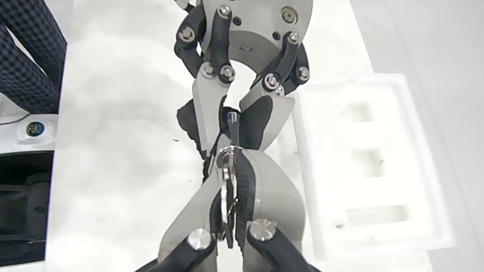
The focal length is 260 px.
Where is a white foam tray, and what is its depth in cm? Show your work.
Pixel: (369, 174)
Edges: (357, 78), (384, 253)
Size in the image = √((384 - 357)² + (253 - 78)²) = 177 px
Physical size ≈ 29.3 cm
Depth = focal length · physical size / size in the image = 260 · 29.3 / 177 = 43.0 cm
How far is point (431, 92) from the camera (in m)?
1.203
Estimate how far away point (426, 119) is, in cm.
115.9
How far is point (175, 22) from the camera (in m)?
0.514
